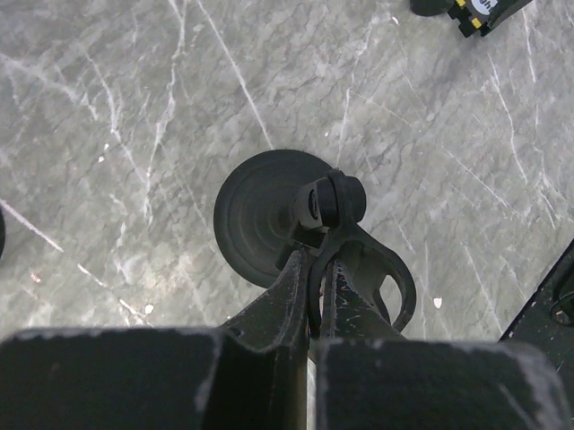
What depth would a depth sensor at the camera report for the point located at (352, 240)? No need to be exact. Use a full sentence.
The camera's distance to the point located at (352, 240) comes out to 0.14 m.

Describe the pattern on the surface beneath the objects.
It is a grey marble pattern with white veins running across it.

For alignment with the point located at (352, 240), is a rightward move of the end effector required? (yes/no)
yes

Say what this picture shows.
A dark gripper reaches toward a black object with a round disc and a loop-shaped part on a grey marble-look surface, with other dark items at the edges.

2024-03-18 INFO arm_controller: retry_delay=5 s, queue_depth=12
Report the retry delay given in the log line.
The retry delay is 5 s.

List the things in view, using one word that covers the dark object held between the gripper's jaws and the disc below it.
objects

